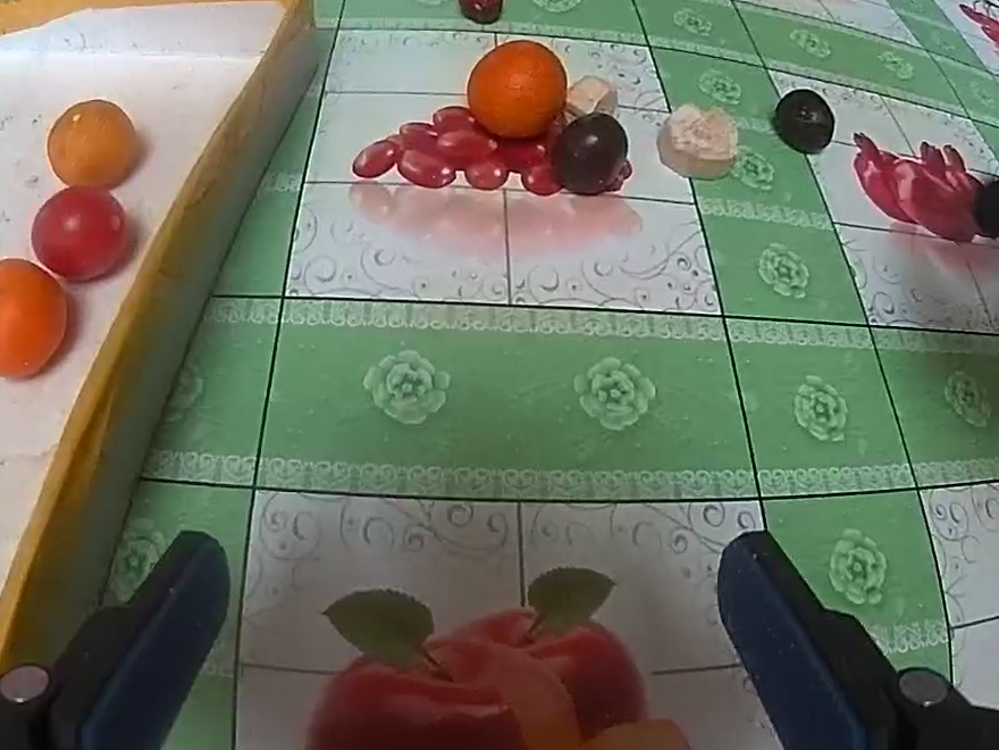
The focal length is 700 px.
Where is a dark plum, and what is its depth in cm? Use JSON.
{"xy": [592, 152], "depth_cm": 21.6}
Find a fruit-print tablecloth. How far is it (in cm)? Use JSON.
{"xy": [595, 382], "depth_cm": 19.4}
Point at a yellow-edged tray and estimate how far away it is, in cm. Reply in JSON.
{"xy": [210, 155], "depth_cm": 16.9}
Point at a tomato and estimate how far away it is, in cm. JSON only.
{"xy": [80, 234], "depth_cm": 18.0}
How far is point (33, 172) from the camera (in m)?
0.222
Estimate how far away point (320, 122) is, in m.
0.241
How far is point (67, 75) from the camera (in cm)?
25.2
